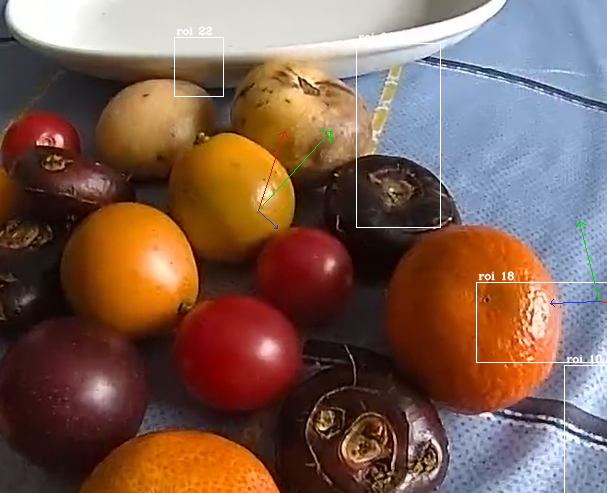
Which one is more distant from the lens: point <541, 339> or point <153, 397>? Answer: point <153, 397>
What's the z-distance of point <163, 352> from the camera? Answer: 15.4 cm
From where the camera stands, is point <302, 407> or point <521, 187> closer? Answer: point <302, 407>
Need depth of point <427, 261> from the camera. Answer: 13.2 cm
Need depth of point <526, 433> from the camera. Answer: 13.9 cm
